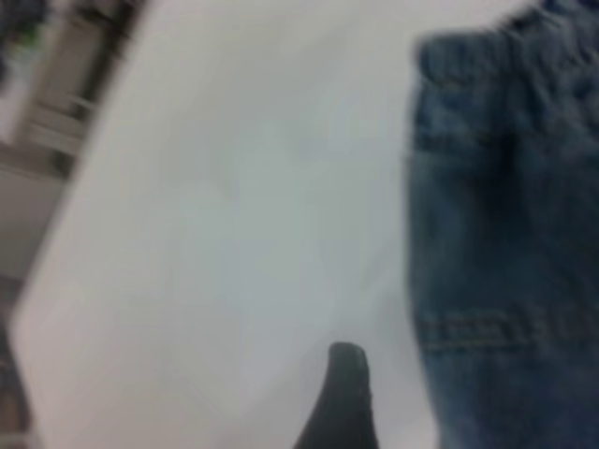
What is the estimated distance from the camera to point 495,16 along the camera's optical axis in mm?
265

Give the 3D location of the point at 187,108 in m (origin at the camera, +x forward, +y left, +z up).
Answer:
(0.466, 0.087, 0.100)

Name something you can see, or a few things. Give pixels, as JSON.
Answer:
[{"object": "denim", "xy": [505, 234]}]

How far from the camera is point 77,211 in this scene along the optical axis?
58.7 centimetres

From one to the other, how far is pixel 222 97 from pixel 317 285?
0.191 meters

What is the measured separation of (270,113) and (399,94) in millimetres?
107

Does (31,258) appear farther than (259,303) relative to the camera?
Yes

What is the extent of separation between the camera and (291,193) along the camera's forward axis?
0.343 meters

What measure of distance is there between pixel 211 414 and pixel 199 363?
1.38 inches

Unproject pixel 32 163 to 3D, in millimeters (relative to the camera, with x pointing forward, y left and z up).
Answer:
(2577, 1176, 302)

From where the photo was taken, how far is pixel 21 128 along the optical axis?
51.21 inches

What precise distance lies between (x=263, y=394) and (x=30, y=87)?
1176mm

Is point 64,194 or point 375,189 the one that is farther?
point 64,194

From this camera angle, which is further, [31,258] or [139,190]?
[31,258]

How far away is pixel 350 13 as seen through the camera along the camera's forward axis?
1.135 ft

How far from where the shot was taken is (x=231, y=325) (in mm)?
354

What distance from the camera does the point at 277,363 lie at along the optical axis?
31.7 centimetres

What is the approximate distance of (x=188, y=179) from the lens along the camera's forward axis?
437 millimetres
